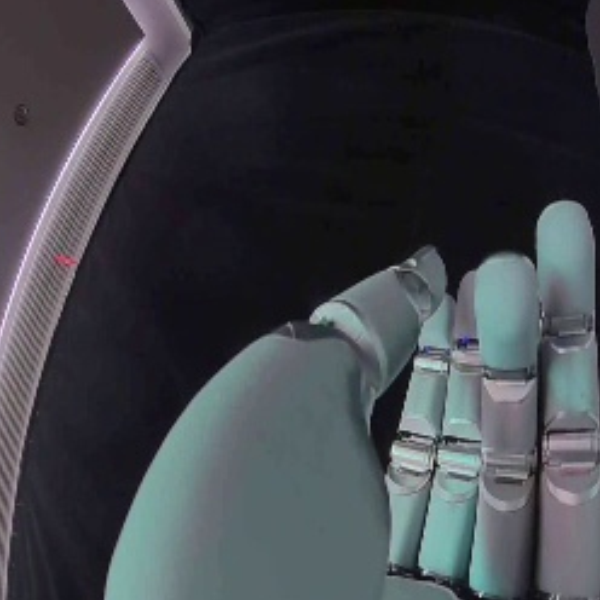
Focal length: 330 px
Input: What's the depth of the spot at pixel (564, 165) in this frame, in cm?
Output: Roughly 53.4 centimeters.
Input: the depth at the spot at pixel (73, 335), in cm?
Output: Roughly 111.8 centimeters.
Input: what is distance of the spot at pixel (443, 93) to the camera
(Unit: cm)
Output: Roughly 72.5 centimeters.
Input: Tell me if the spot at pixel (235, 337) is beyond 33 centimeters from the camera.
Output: Yep.
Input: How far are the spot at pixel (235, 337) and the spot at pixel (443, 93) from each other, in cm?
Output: Roughly 68.5 centimeters.
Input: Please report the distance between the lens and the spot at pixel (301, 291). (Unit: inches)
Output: Roughly 27.9 inches.
